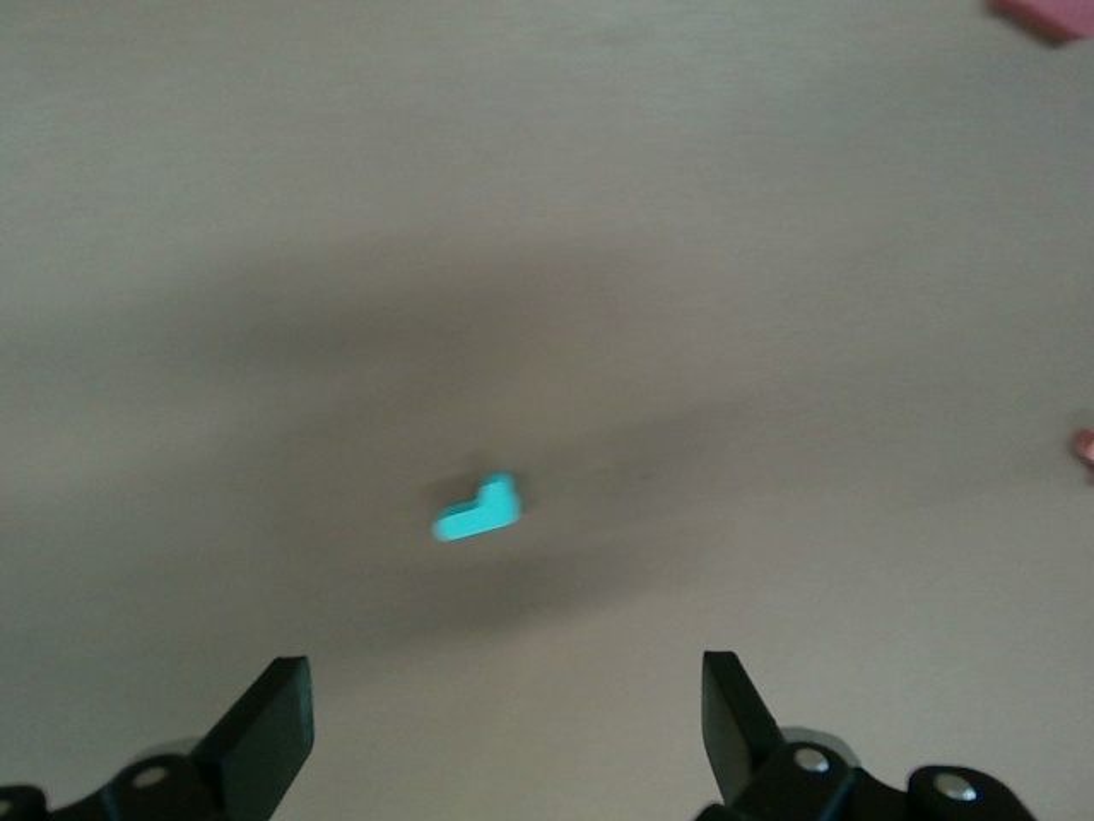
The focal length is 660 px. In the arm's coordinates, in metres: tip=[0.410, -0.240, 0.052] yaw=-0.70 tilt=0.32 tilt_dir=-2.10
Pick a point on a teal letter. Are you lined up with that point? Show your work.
Teal letter: at (481, 512)
Going straight down, the gripper lands at: (510, 529)
Gap right in the image ≈ -0.009 m
Gap up in the image ≈ 0.012 m
Image right, in the arm's axes = (cos(yaw), sin(yaw)) = (cos(-0.70), sin(-0.70)) = (0.765, -0.644)
Image up, in the arm's axes = (-sin(yaw), cos(yaw)) = (0.644, 0.765)
Move = gap right × image right + gap up × image up = -0.009 × (0.765, -0.644) + 0.012 × (0.644, 0.765) = (0.001, 0.015) m
New position = tip + move = (0.410, -0.240) + (0.001, 0.015) = (0.411, -0.225) m
Length of the move = √(0.001² + 0.015²) = 0.015 m
Lined up (within 0.02 m)? 0.015 < 0.02, so yes
